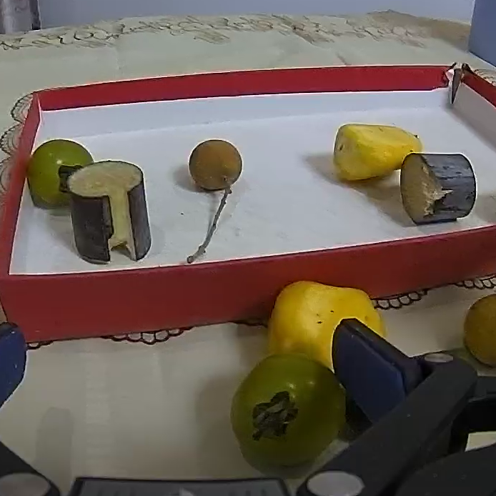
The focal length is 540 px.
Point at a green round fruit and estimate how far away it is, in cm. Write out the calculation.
Location: (55, 154)
Edge pixels: (35, 203), (72, 141)
Span in the image = sqrt((72 - 35)^2 + (203 - 141)^2) = 72 px
True span ≈ 3.7 cm
Depth = focal length * true span / span in the image = 540 * 3.7 / 72 = 27.8 cm
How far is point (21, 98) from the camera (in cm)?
41.2
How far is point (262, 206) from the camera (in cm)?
27.1
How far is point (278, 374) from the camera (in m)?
0.140
